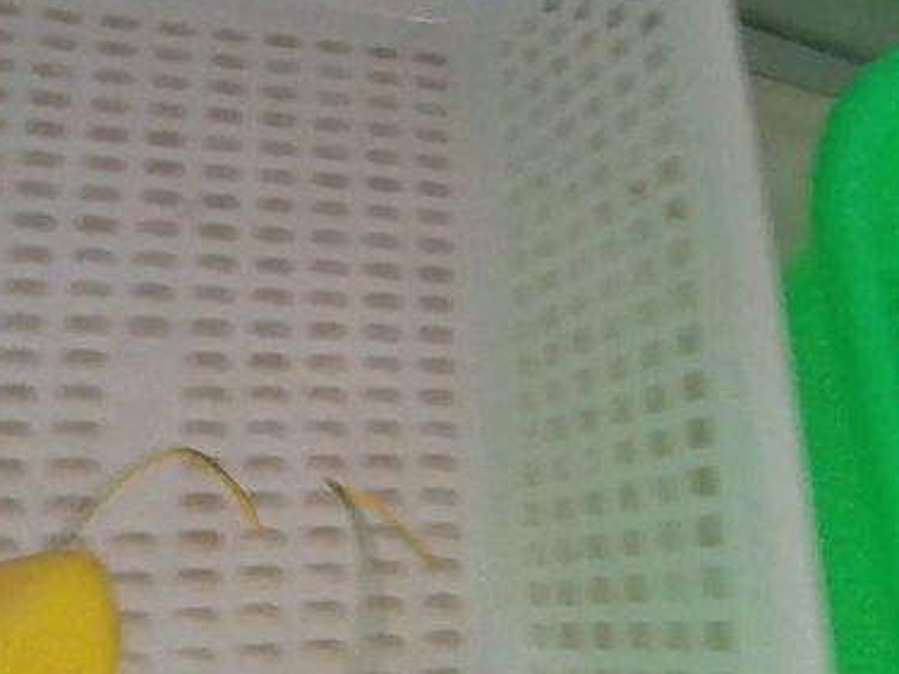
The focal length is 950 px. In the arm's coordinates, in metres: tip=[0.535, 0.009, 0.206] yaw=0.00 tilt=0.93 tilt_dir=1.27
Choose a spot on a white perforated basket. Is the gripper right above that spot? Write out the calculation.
White perforated basket: pixel (607, 279)
Spot straight below the gripper: (325, 647)
Error right in the picture ≈ 0.052 m
Error up in the picture ≈ 0.086 m
Picture right, in the arm's axes = (cos(yaw), sin(yaw)) = (cos(0.00), sin(0.00)) = (1.000, 0.000)
Picture up, in the arm's axes = (-sin(yaw), cos(yaw)) = (0.000, 1.000)
Move = error right × picture right + error up × picture up = 0.052 × (1.000, 0.000) + 0.086 × (0.000, 1.000) = (0.052, 0.086) m
New position = tip + move = (0.535, 0.009) + (0.052, 0.086) = (0.587, 0.095) m
Length of the move = √(0.052² + 0.086²) = 0.100 m
Lined up (within 0.02 m)? 0.100 ≥ 0.02, so no
